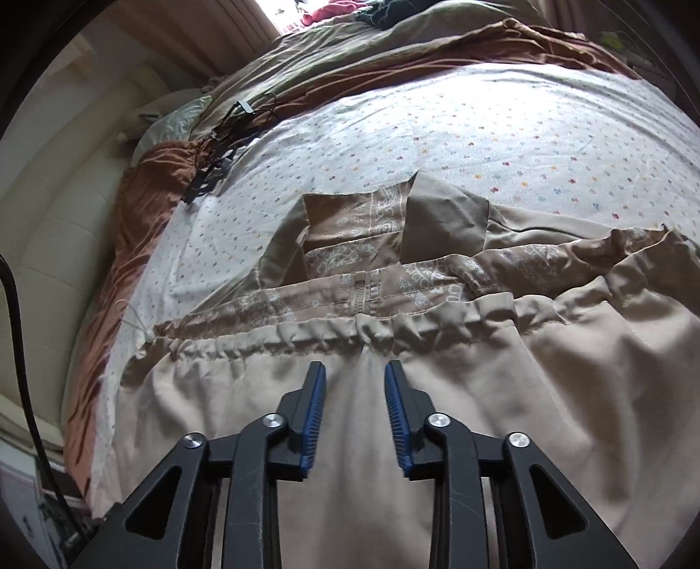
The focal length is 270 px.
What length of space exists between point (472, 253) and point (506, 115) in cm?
25.3

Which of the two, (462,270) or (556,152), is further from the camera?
(556,152)

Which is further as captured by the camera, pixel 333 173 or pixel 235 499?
pixel 333 173

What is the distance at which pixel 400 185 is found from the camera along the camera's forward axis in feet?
0.758

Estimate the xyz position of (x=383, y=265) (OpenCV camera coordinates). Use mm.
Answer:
(21, -25, 193)

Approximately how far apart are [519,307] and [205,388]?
0.234m

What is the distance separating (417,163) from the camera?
10.24 inches

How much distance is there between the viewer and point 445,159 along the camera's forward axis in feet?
0.809

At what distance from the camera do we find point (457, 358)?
5.40 inches

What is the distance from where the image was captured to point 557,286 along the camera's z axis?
0.131 m

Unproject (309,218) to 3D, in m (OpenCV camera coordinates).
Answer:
(-0.041, -0.076, 0.239)

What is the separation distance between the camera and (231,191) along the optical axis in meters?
0.410

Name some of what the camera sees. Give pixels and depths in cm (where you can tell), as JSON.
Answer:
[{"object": "cream padded wall", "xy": [52, 245]}, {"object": "rust-brown blanket", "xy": [144, 184], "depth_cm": 56.9}, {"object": "white floral sheet", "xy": [481, 123], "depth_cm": 25.4}, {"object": "large beige garment", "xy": [547, 394], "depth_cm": 10.2}]

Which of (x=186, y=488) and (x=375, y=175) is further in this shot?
(x=375, y=175)

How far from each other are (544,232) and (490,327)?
0.268ft

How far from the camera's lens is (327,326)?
0.573 ft

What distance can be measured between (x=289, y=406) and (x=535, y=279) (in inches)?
5.89

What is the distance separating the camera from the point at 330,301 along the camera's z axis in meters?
0.189
